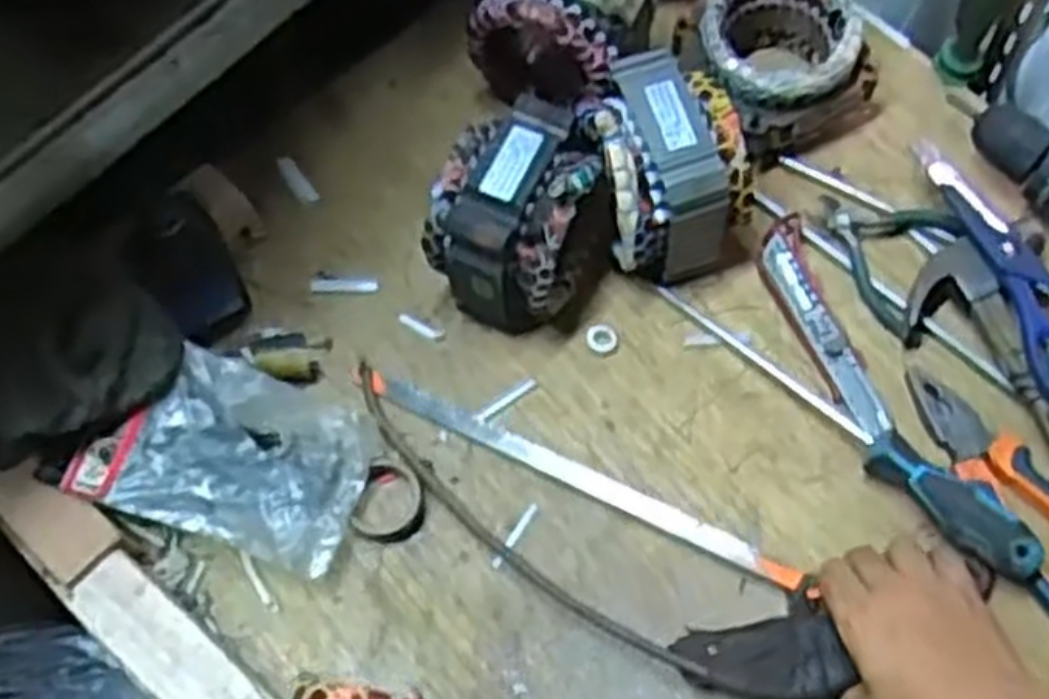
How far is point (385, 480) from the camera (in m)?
0.663
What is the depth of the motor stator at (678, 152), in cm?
69.7
